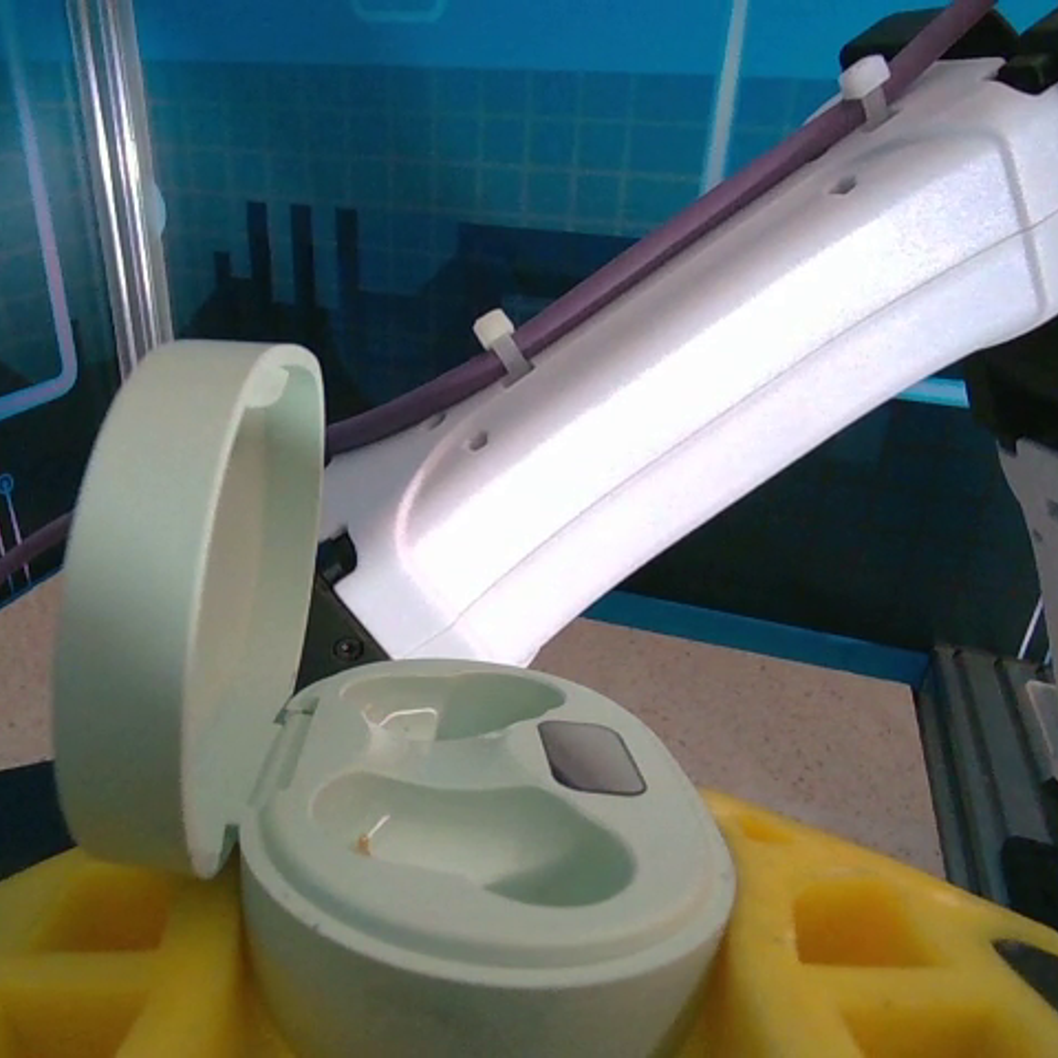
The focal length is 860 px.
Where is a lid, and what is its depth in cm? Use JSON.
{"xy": [192, 541], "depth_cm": 5.0}
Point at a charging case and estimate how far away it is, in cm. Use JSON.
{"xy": [477, 913], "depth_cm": 5.3}
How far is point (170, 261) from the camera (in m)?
0.780
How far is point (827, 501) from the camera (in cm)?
66.6
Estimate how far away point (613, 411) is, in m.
0.180
